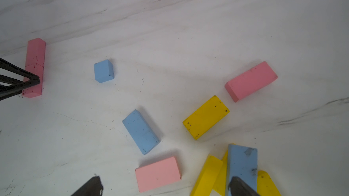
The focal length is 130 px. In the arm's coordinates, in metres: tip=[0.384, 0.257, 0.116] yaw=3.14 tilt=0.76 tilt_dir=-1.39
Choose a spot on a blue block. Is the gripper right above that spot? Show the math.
Blue block: at (242, 163)
Going straight down, the gripper lands at: (175, 169)
Error right in the picture ≈ 0.079 m
Error up in the picture ≈ 0.010 m
Picture right, in the arm's axes = (cos(yaw), sin(yaw)) = (cos(3.14), sin(3.14)) = (-1.000, 0.002)
Picture up, in the arm's axes = (-sin(yaw), cos(yaw)) = (-0.002, -1.000)
Move = error right × picture right + error up × picture up = 0.079 × (-1.000, 0.002) + 0.010 × (-0.002, -1.000) = (-0.079, -0.010) m
New position = tip + move = (0.384, 0.257) + (-0.079, -0.010) = (0.305, 0.247) m
Distance to move = √((-0.079)² + (-0.010)²) = 0.080 m
Lined up (within 0.02 m)? 0.080 ≥ 0.02, so no
